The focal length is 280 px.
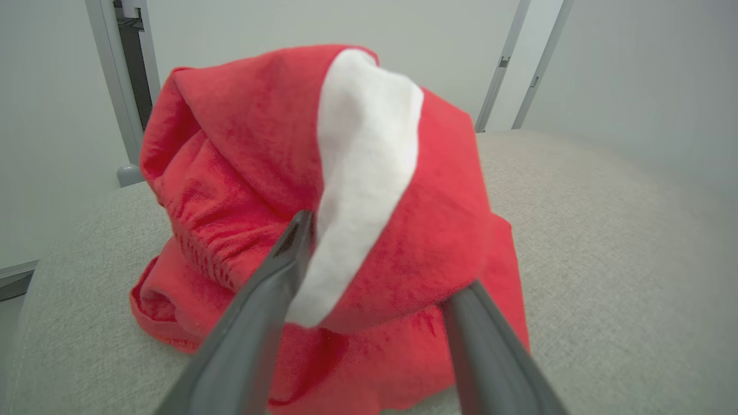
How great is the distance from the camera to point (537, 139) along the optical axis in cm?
57.1

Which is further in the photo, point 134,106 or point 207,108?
point 134,106

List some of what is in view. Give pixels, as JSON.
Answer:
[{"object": "white panel", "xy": [363, 161]}]

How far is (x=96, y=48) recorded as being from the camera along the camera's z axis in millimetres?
413

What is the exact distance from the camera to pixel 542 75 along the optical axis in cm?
99.4

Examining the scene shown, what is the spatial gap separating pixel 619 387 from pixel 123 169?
724 millimetres

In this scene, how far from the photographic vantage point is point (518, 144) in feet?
1.69

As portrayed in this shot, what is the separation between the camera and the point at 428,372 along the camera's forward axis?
0.12 metres

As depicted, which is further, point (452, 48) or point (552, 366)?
point (452, 48)

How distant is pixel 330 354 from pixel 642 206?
0.48m

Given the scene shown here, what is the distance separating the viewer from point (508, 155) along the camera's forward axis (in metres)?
0.45

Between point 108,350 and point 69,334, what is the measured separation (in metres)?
0.04

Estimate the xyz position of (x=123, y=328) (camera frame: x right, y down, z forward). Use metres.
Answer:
(-0.145, 0.074, 0.163)

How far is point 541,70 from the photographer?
3.247 feet

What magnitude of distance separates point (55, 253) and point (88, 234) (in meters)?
0.03

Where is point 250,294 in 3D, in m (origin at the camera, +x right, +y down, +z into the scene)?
(-0.029, 0.022, 0.070)

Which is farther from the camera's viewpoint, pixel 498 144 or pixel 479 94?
pixel 479 94

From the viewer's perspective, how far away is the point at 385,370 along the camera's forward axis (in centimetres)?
11.4
